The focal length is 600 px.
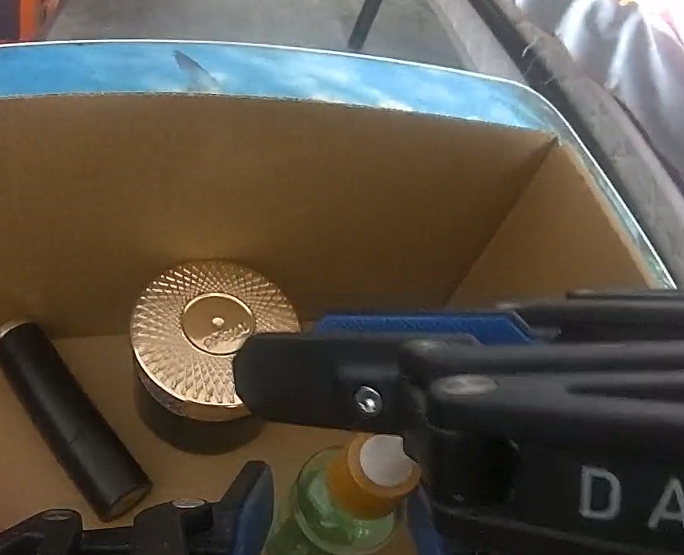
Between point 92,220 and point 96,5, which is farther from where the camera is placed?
point 96,5

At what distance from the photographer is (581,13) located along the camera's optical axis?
0.584 metres

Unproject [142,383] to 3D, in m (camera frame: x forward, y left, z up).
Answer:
(0.183, 0.064, -0.033)

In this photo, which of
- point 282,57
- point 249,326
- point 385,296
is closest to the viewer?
point 249,326

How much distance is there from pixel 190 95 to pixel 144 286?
78 millimetres

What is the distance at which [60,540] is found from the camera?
81 mm

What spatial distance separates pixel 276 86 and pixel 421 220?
0.192 metres

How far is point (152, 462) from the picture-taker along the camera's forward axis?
196 millimetres

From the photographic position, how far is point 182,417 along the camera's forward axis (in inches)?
7.41

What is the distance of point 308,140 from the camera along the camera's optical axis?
0.583ft

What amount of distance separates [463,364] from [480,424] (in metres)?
0.017

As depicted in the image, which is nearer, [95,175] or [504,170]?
[95,175]

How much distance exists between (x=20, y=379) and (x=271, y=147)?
115mm

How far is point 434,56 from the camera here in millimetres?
1427

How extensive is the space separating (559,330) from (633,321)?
0.017m

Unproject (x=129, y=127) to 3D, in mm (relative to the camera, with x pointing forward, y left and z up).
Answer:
(154, 58, 42)

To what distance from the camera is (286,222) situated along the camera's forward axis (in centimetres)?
20.1

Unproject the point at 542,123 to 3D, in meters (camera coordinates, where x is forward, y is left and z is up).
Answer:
(0.447, -0.157, 0.124)

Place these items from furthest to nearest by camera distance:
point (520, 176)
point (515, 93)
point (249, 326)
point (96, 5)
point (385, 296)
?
point (96, 5) > point (515, 93) > point (385, 296) > point (520, 176) > point (249, 326)

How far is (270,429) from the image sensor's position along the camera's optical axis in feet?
0.721

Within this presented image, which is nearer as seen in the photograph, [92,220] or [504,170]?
[92,220]

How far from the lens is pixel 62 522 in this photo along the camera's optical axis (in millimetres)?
88
